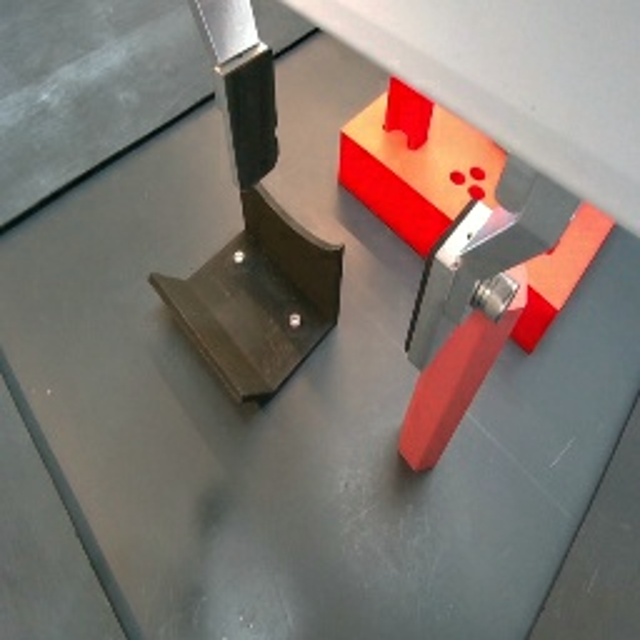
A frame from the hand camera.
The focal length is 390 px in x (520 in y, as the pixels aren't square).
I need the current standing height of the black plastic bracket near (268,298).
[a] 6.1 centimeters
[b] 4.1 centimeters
a
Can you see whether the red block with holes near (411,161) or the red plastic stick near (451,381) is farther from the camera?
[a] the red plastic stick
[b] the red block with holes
b
